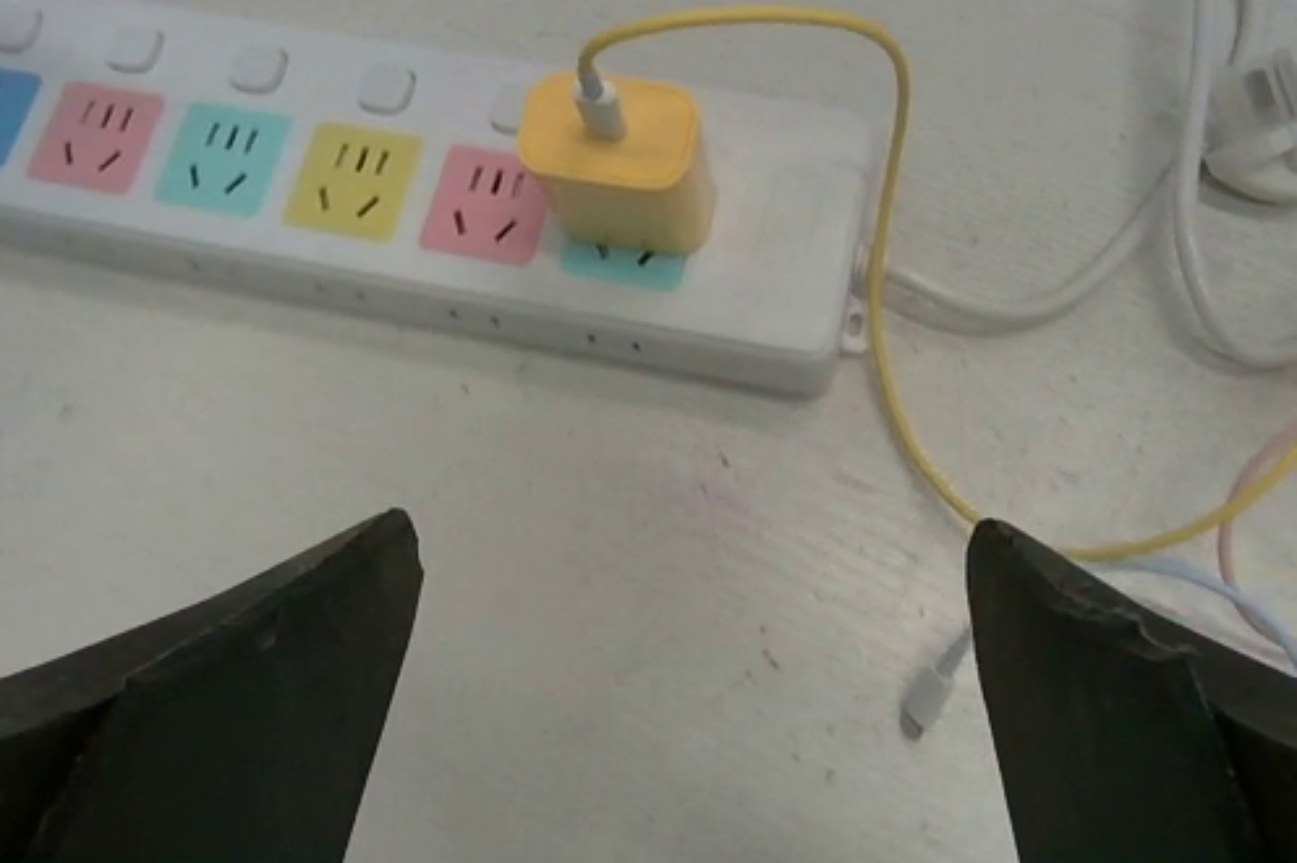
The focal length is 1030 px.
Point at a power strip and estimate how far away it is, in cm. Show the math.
Pixel: (390, 179)
Edges: (361, 313), (408, 45)
Apparent size = √((408 − 361)² + (313 − 45)²) = 272 px
Real size ≈ 8.2 cm
Distance = focal length × real size ÷ apparent size = 1030 × 8.2 ÷ 272 = 31.1 cm
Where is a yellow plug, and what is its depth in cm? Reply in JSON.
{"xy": [628, 168], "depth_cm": 23.9}
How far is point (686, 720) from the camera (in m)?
0.274
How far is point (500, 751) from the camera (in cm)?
27.5
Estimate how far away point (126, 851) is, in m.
0.081
